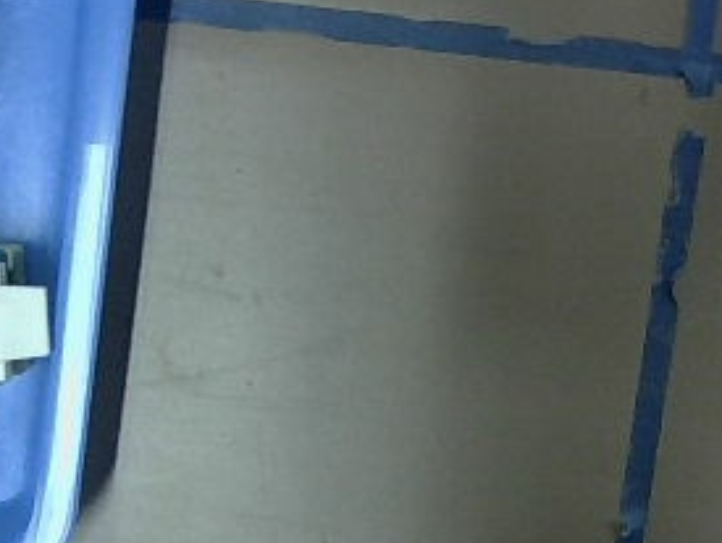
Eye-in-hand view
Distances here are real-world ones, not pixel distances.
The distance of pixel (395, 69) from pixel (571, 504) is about 0.161 m.
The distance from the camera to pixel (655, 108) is 0.403 m.
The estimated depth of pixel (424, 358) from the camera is 0.416 m.
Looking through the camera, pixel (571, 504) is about 0.420 m away.
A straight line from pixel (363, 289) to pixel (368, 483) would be 0.069 m long.
